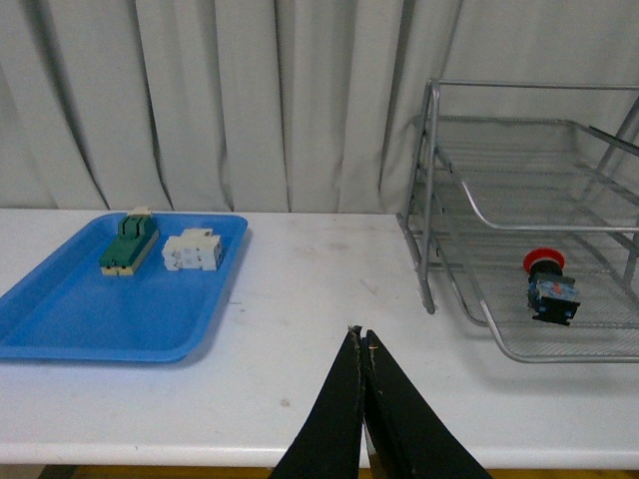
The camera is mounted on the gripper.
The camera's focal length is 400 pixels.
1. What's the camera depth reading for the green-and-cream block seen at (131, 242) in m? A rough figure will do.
~0.60m
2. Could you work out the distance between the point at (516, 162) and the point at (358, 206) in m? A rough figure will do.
~0.28m
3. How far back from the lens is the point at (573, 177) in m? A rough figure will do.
~0.65m
